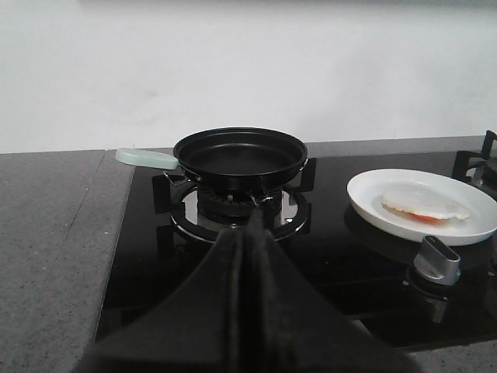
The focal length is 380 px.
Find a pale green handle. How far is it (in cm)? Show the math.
Position in the image: (135, 157)
Edges: (116, 155), (178, 162)
Apparent span = sqrt((178 - 116)^2 + (162 - 155)^2) = 62 px
Actual span: about 6.3 cm
Distance = focal length * actual span / apparent span = 380 * 6.3 / 62 = 38.6 cm
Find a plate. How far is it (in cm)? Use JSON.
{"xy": [366, 188], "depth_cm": 55.0}
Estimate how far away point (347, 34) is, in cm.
71.0
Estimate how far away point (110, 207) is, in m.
0.514
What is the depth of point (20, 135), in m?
0.672
